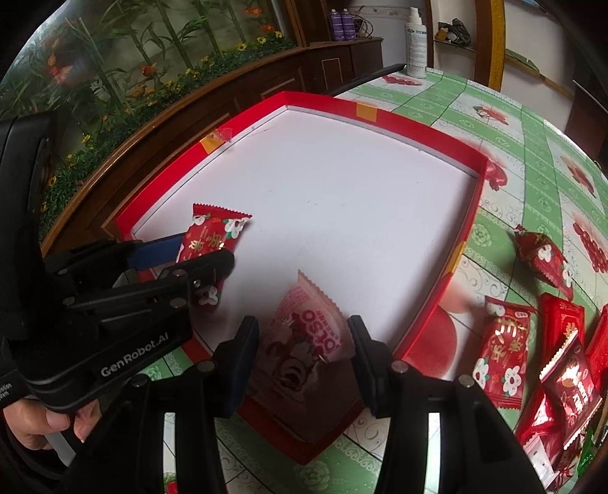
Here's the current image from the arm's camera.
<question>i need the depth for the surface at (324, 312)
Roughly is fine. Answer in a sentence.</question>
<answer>I'd say 11 centimetres.</answer>
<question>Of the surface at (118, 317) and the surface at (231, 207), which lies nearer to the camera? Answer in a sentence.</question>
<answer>It looks like the surface at (118, 317) is nearer.</answer>
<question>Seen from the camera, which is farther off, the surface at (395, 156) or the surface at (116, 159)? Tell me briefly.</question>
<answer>The surface at (116, 159), I'd say.</answer>
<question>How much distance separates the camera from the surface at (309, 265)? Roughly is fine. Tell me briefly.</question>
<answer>Looks like 15 centimetres.</answer>
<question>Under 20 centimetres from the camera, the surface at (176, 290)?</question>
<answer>yes</answer>
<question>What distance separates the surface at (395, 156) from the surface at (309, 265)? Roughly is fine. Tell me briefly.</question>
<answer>About 14 centimetres apart.</answer>
